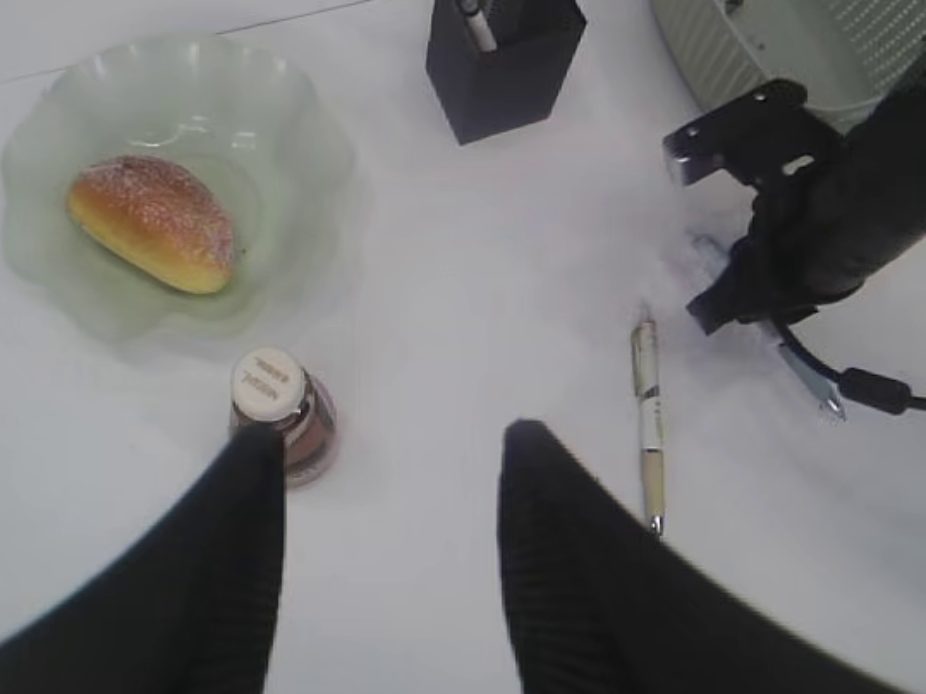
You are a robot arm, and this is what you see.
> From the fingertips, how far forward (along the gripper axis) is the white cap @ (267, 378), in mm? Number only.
224
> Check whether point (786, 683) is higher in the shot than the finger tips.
no
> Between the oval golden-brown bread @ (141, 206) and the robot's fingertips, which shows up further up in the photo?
the oval golden-brown bread @ (141, 206)
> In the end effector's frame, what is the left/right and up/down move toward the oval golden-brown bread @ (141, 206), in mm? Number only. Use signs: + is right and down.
[-146, 79]
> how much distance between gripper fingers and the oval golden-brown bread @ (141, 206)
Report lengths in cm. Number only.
41.9
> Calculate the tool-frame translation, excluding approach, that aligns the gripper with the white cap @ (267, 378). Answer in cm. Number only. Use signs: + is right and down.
[-5.2, 10.7]
